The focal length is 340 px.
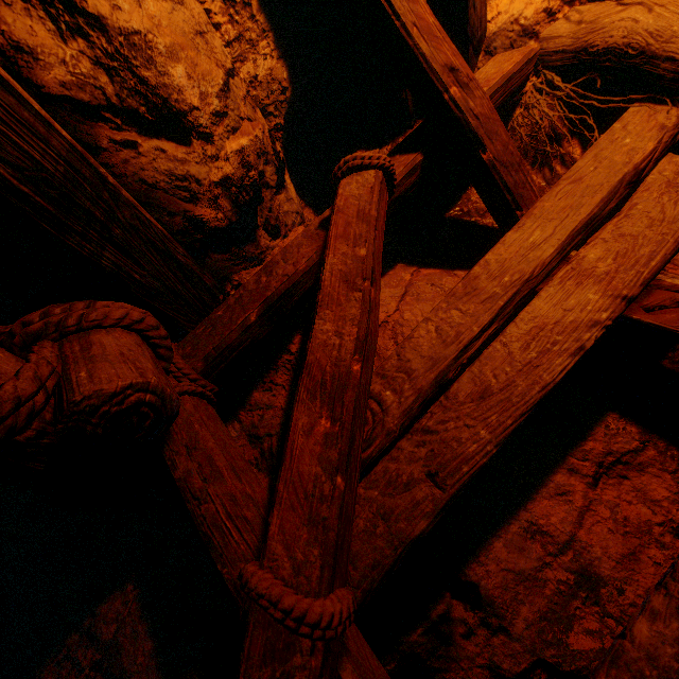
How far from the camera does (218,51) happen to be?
54.1 inches

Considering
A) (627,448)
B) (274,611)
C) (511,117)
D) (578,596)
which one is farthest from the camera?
(511,117)

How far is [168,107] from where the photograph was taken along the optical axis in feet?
4.00

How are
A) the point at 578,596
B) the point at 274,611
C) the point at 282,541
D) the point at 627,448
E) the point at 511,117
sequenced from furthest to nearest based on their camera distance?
the point at 511,117, the point at 627,448, the point at 578,596, the point at 282,541, the point at 274,611

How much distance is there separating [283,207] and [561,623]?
2.06m

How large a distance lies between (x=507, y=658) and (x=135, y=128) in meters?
2.13

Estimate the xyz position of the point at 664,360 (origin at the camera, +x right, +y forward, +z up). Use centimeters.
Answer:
(138, 144, -9)

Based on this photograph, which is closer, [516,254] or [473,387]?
[473,387]

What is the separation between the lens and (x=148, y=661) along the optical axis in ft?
4.21

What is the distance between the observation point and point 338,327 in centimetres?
108

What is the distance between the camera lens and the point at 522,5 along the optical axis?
167 centimetres

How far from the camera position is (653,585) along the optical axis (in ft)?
3.67

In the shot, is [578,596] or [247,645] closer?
[247,645]

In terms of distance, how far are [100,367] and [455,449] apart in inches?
45.3

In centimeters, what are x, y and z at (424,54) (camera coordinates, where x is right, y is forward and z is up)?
(35, 140, 117)

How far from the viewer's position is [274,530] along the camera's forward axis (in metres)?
0.85

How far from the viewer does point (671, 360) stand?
1.43m

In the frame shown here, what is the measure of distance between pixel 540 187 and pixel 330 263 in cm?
149

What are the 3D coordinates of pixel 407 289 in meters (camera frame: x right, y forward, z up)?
(0.38, 1.87, 0.28)

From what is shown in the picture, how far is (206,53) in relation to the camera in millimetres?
1281

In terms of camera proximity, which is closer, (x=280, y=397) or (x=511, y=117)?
(x=280, y=397)

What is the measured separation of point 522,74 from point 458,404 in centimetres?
177

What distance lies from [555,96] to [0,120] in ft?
7.50
